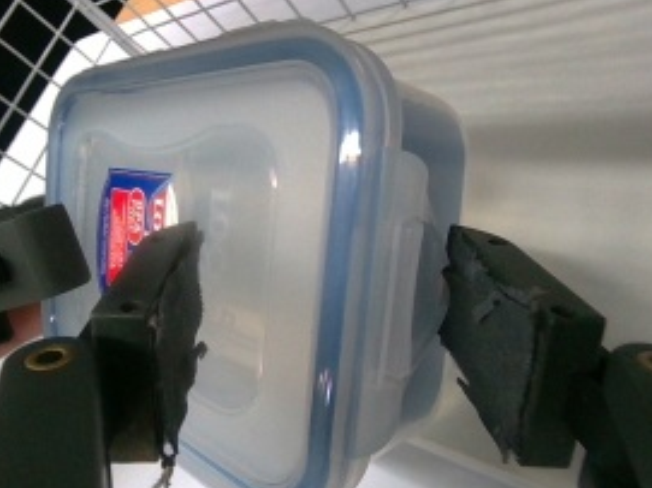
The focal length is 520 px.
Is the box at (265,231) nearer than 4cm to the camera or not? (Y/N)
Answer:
N
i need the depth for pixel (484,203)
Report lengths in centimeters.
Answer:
about 15.1cm
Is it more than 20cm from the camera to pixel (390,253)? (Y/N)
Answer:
N
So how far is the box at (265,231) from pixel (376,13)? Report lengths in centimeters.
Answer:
about 17.3cm
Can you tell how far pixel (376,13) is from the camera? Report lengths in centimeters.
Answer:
about 22.7cm
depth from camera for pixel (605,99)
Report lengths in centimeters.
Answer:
about 14.7cm
